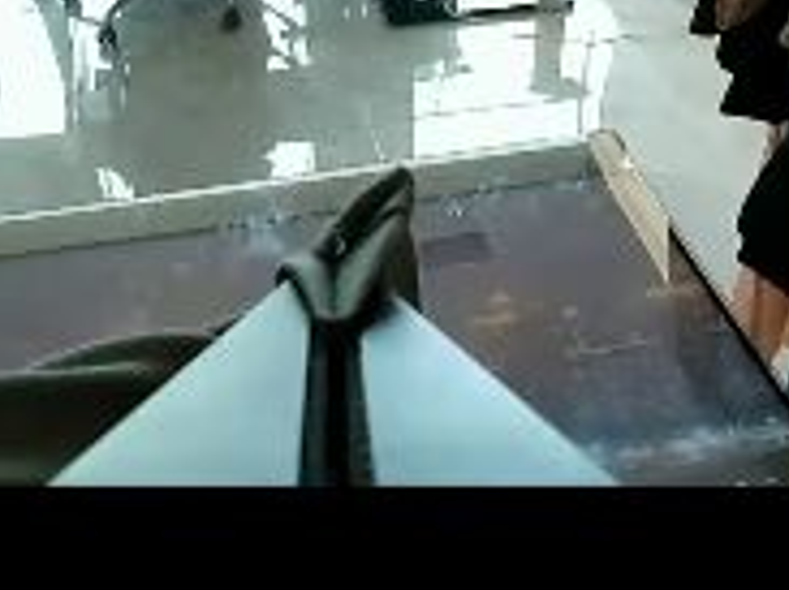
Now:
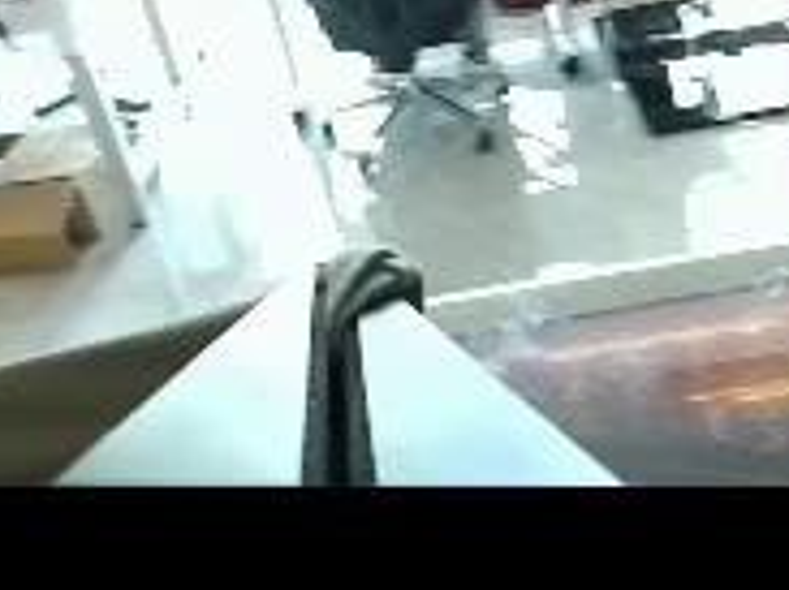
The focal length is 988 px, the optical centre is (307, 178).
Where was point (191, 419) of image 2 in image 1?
on the gripper
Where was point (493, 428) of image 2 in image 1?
on the gripper
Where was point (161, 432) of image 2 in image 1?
on the gripper
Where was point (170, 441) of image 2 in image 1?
on the gripper
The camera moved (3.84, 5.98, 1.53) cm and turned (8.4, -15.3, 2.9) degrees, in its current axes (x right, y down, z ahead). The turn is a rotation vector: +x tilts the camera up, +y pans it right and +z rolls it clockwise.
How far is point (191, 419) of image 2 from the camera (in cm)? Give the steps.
Match in image 1: it moves with the camera, so can't triangulate
Depth: about 10.9 cm
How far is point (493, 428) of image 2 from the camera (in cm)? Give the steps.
Match in image 1: it moves with the camera, so can't triangulate
Depth: about 10.9 cm
